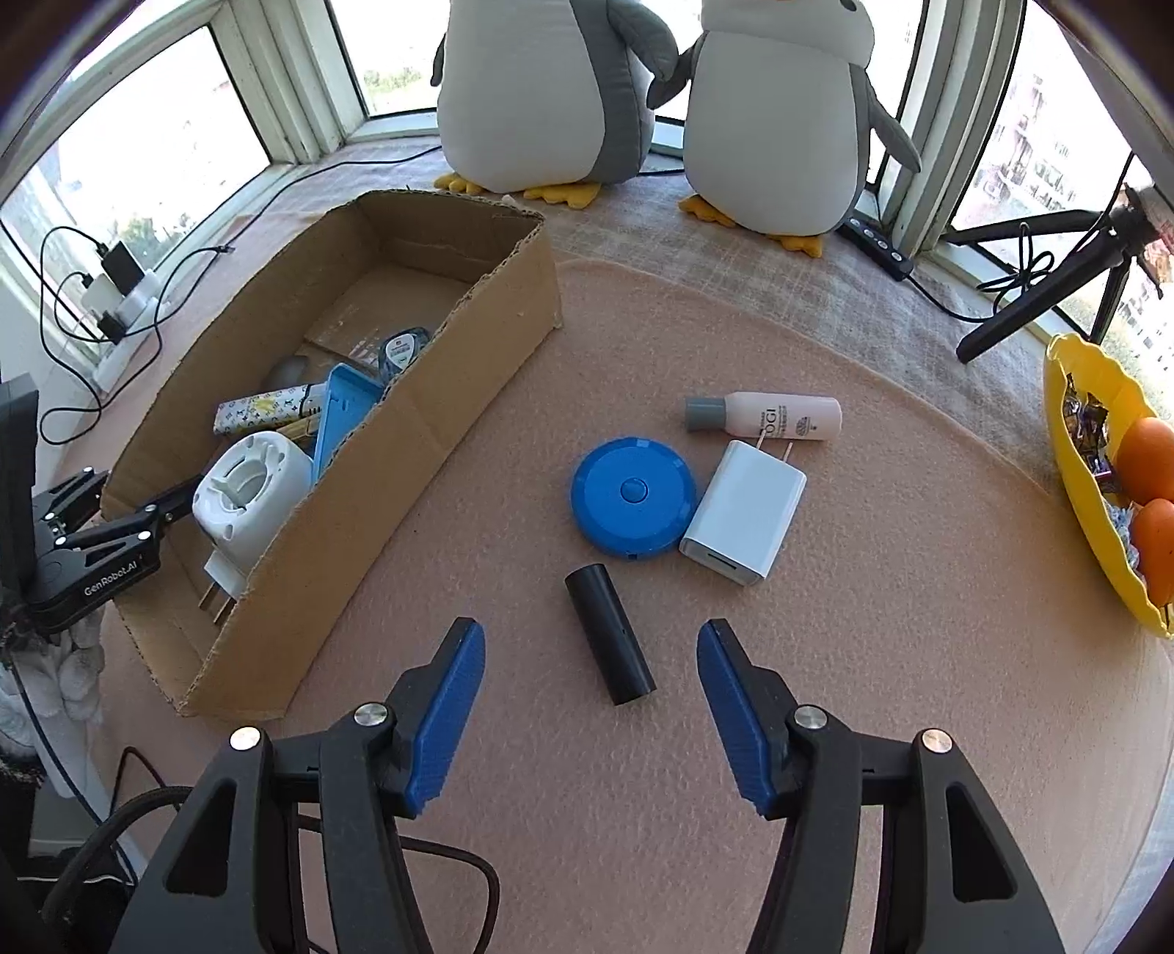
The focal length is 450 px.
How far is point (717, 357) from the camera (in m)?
0.215
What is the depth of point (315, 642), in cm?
16.4
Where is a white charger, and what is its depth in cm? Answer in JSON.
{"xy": [739, 525], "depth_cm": 16.0}
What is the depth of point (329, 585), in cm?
15.8
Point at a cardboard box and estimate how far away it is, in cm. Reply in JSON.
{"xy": [458, 266], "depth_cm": 23.4}
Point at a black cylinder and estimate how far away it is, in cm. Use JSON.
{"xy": [613, 643], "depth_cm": 15.5}
